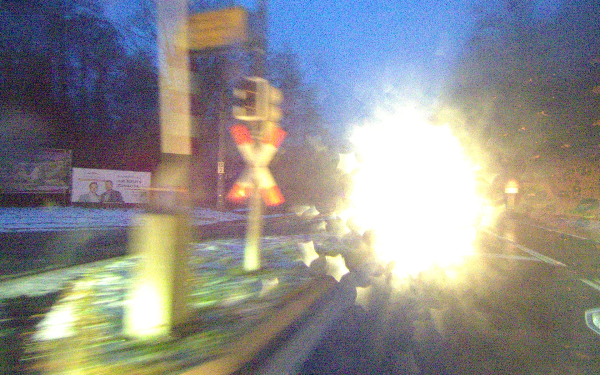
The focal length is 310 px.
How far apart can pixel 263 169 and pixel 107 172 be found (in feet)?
46.5

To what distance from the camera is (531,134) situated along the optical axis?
1151 inches

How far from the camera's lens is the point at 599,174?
25.5 metres

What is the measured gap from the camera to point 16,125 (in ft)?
73.1

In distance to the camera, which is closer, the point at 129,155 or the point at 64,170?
the point at 64,170

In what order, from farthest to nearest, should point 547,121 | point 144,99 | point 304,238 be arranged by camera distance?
point 547,121 → point 304,238 → point 144,99

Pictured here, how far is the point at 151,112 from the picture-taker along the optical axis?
2.80m

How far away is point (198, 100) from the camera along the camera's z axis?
9.59 ft

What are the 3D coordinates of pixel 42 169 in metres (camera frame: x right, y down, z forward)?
(-12.07, -0.92, 14.30)

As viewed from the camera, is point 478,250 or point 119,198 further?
point 119,198

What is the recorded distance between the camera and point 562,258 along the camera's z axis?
736 centimetres

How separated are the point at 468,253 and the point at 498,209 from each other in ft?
79.1

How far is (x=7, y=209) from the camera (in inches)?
499

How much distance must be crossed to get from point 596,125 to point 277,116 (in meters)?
32.4

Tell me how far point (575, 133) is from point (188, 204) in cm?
3288

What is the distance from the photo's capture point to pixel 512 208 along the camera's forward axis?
27796mm

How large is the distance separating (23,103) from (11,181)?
1213cm

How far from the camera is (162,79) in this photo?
281 centimetres

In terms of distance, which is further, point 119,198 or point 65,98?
point 65,98

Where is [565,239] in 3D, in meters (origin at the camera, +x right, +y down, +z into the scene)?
(21.75, 3.96, 25.43)

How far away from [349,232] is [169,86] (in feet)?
24.8

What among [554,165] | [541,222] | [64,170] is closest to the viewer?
[64,170]

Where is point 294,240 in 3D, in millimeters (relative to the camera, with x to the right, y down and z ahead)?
(-186, 1229, 7830)
